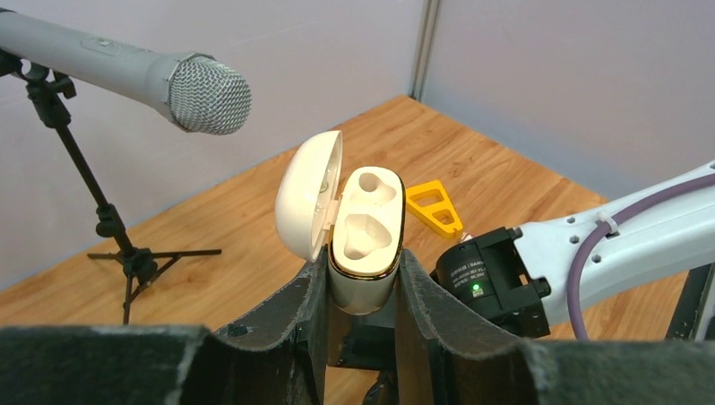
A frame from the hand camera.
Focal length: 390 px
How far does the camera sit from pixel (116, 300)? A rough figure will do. 21 in
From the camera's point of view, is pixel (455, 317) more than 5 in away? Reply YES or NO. NO
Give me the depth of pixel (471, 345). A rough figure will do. 3 in
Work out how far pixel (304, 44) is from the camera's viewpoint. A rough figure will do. 28 in
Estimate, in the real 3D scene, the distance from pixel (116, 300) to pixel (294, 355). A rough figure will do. 23 in
